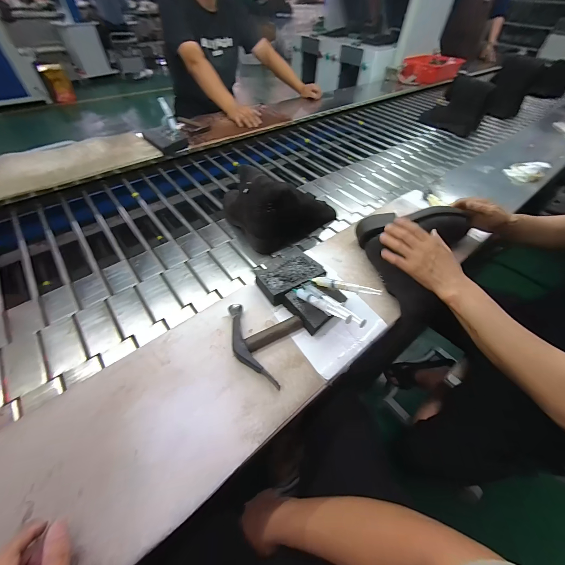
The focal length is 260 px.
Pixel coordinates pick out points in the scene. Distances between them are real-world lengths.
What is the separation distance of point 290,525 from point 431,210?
67.0 centimetres

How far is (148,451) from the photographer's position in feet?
1.185

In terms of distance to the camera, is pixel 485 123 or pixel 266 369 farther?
pixel 485 123

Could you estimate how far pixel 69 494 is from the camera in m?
0.326

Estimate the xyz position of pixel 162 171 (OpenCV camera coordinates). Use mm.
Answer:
(-442, -408, 955)

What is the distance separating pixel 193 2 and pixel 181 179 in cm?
86.4

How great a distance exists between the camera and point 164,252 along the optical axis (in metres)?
0.679

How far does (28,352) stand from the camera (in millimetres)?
495

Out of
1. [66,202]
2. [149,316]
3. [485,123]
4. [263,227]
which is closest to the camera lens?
[149,316]

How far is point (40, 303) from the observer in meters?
0.567

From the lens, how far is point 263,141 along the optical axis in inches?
45.90

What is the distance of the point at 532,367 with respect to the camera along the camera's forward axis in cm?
37.7

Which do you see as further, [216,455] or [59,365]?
[59,365]

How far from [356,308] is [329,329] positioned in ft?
0.234

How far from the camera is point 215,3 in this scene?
1.205 meters

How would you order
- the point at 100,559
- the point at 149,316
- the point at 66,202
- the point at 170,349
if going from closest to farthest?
the point at 100,559
the point at 170,349
the point at 149,316
the point at 66,202

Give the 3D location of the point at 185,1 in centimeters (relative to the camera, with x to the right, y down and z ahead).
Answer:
(-41.3, -120.1, 111.1)

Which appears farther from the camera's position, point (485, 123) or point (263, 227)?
point (485, 123)

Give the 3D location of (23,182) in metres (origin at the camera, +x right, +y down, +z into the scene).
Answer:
(-0.814, -0.314, 0.817)

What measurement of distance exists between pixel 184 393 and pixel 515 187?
4.054 ft

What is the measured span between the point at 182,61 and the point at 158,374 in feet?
4.639

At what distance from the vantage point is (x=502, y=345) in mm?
406

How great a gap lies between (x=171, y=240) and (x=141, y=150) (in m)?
0.494
